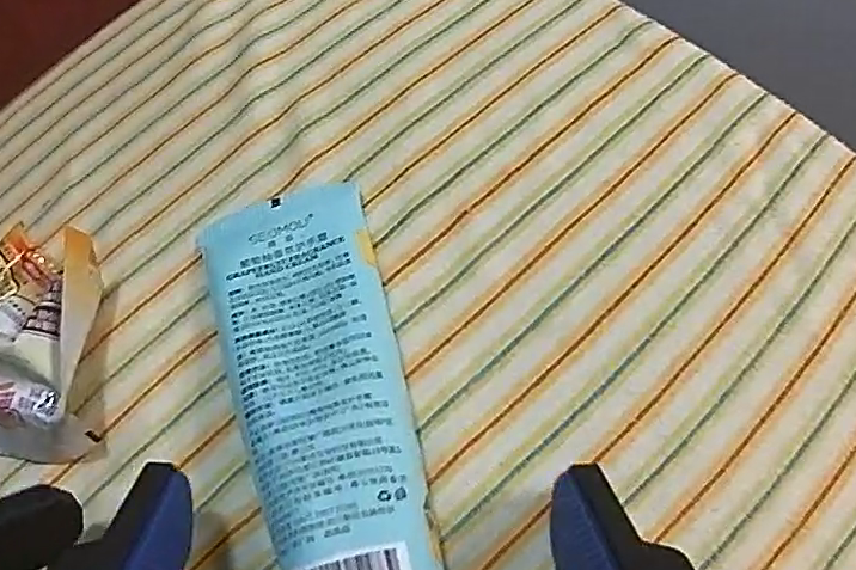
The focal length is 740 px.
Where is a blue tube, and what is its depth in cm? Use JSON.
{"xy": [329, 449], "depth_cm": 12.7}
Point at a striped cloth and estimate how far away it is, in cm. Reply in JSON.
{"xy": [783, 294], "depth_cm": 14.2}
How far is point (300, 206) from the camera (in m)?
0.16
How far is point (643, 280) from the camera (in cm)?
14.9
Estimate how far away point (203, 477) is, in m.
0.14
